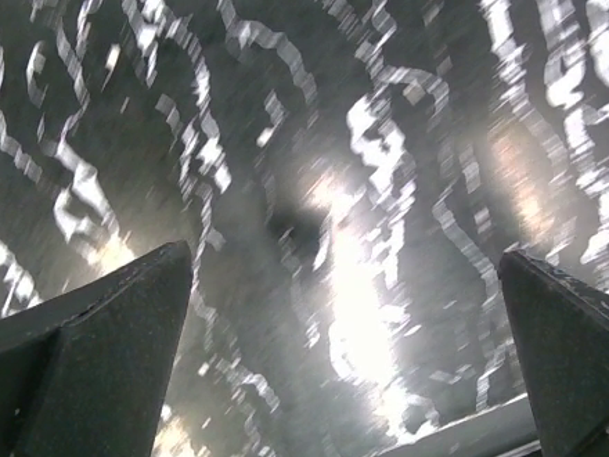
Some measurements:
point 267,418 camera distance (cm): 32
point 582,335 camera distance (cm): 10
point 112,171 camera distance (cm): 30
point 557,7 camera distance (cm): 32
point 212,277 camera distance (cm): 31
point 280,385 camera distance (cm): 32
